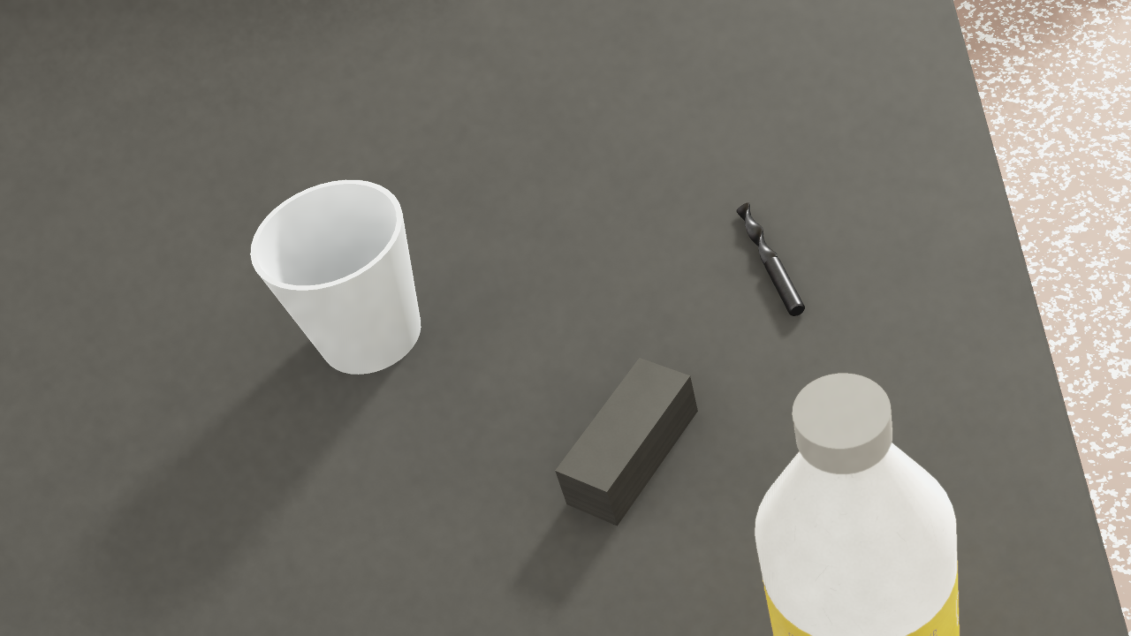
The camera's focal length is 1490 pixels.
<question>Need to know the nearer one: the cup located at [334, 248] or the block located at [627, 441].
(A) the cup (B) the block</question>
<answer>(B)</answer>
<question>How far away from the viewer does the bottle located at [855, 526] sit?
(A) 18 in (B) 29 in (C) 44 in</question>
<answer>(A)</answer>
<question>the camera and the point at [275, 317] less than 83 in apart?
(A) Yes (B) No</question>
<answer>(A)</answer>
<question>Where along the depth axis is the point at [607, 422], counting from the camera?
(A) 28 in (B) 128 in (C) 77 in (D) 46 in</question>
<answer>(A)</answer>
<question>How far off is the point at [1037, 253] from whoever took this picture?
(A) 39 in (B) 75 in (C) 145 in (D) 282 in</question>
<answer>(B)</answer>
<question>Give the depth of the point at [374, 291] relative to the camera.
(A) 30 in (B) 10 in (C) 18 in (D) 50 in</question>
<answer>(A)</answer>
